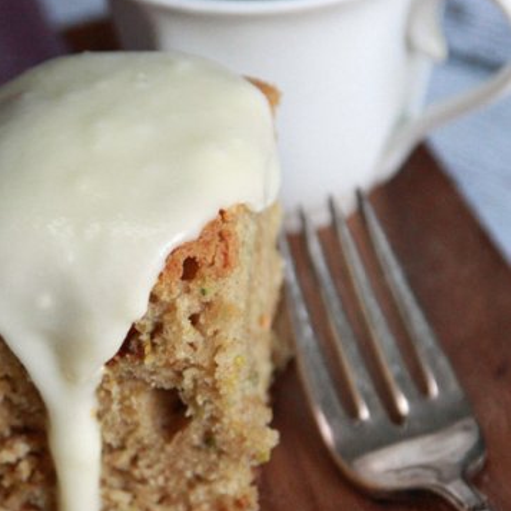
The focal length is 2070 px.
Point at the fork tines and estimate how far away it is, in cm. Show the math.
Position in the image: (372, 327)
Endpoints: (304, 212), (401, 418)
Size in pixels = √((401 − 304)² + (418 − 212)²) = 228 px
True size ≈ 3.3 cm
Distance = focal length × true size ÷ size in pixels = 2070 × 3.3 ÷ 228 = 30.0 cm
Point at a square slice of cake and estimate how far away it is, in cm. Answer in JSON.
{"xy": [128, 269], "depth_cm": 25.7}
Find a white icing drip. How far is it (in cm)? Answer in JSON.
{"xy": [93, 225], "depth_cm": 25.8}
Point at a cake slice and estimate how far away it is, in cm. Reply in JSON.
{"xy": [139, 398], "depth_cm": 27.2}
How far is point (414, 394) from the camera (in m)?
0.297
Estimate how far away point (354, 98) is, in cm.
32.1
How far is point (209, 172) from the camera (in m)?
0.263
